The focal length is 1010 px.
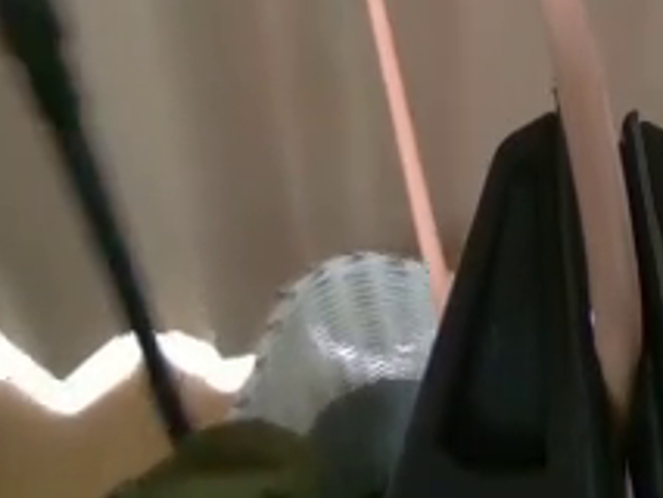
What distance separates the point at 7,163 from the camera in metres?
1.013

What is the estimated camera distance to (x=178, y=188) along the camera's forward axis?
3.490ft

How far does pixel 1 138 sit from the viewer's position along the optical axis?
3.240 ft

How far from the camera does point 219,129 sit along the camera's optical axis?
101.0 centimetres

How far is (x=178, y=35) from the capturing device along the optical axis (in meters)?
0.907

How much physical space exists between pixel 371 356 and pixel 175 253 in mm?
336

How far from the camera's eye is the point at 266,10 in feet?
2.918

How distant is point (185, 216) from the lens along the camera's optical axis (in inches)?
43.05

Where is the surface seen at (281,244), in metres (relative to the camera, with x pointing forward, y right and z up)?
(1.146, -0.051, 0.005)

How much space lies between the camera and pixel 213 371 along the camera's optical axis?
1212mm

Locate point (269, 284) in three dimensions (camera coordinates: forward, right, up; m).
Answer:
(1.200, -0.067, -0.041)

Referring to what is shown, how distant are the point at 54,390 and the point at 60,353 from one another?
4.3cm

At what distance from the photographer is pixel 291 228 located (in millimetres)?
1130

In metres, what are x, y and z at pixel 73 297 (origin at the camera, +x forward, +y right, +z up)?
(1.197, -0.280, -0.052)
